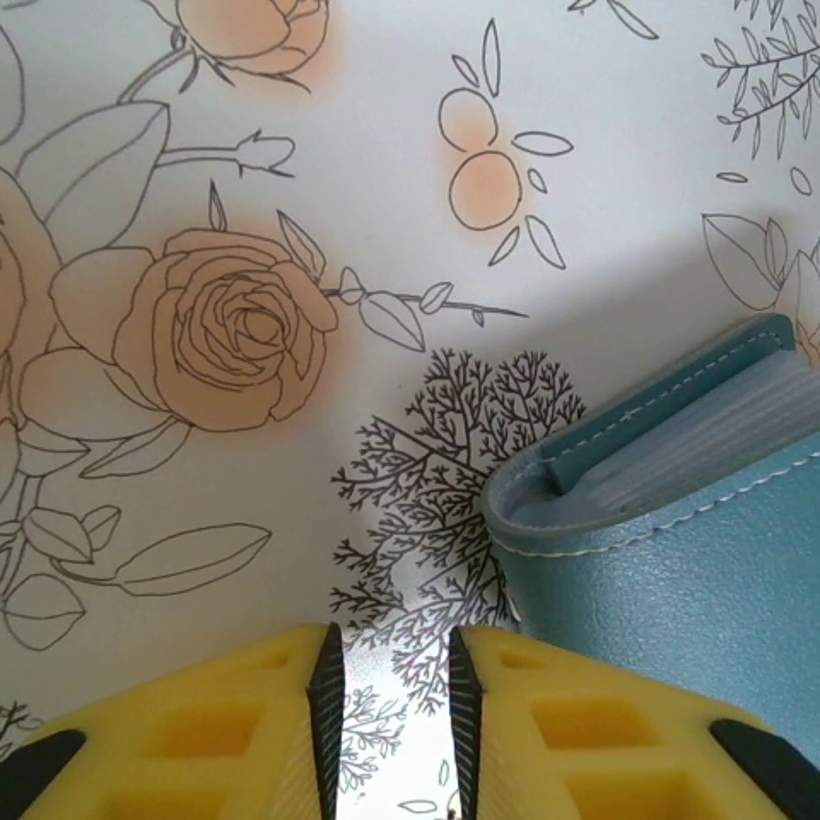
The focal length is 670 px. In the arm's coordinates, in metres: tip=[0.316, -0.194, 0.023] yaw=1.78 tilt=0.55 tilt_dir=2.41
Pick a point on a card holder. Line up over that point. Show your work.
Card holder: at (749, 573)
Spot straight below the gripper: (371, 628)
Gap right in the picture ≈ 0.042 m
Gap up in the picture ≈ 0.013 m
Picture right, in the arm's axes = (cos(yaw), sin(yaw)) = (cos(1.78), sin(1.78)) = (-0.208, 0.978)
Picture up, in the arm's axes = (-sin(yaw), cos(yaw)) = (-0.978, -0.208)
Move = gap right × picture right + gap up × picture up = 0.042 × (-0.208, 0.978) + 0.013 × (-0.978, -0.208) = (-0.021, 0.038) m
New position = tip + move = (0.316, -0.194) + (-0.021, 0.038) = (0.295, -0.156) m
Length of the move = √((-0.021)² + 0.038²) = 0.043 m
Already lined up (within 0.02 m)? 0.043 ≥ 0.02, so no
